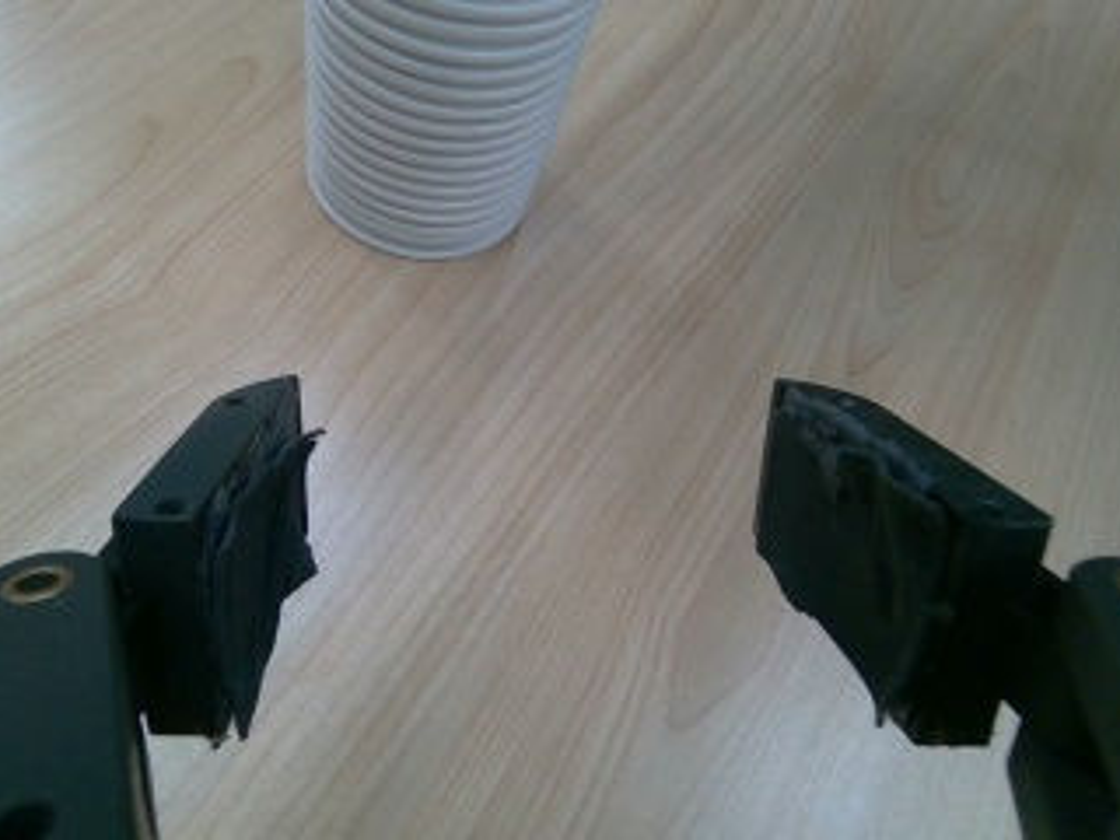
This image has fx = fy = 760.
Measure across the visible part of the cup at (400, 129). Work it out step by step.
Actual span ≈ 6.9 cm
Endpoints: (306, 129), (554, 129)
Span in the image = 554 - 306 = 248 px
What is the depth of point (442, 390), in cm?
21.0
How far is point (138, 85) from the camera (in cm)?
24.3
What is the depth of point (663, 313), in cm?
23.5
